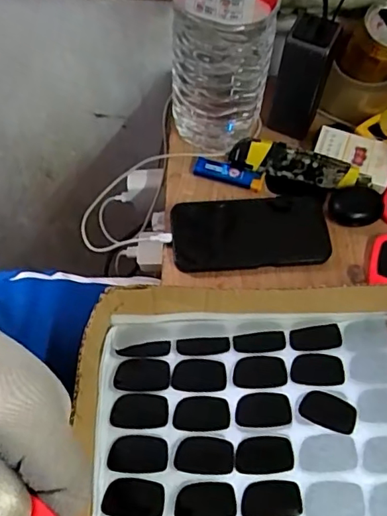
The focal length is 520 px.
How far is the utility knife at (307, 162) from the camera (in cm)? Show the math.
Opposite edges: (232, 149), (368, 183)
True size across the view ~ 15.8 cm
Apparent size = sqrt((368 - 232)**2 + (183 - 149)**2) = 140 px
Depth = focal length * true size / apparent size = 520 * 15.8 / 140 = 58.7 cm
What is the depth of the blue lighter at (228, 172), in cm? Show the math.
Opposite edges: (192, 164), (264, 183)
True size across the view ~ 8.4 cm
Apparent size = sqrt((264 - 192)**2 + (183 - 164)**2) = 74 px
Depth = focal length * true size / apparent size = 520 * 8.4 / 74 = 59.0 cm
